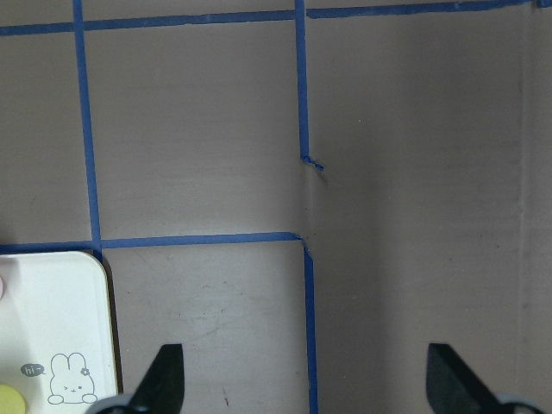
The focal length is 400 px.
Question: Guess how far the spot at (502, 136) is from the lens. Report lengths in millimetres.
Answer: 437 millimeters

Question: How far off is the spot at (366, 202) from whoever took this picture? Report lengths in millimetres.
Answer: 446 millimeters

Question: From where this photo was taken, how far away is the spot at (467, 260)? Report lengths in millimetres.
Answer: 451 millimeters

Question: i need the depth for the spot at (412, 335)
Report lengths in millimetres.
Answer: 460 millimeters

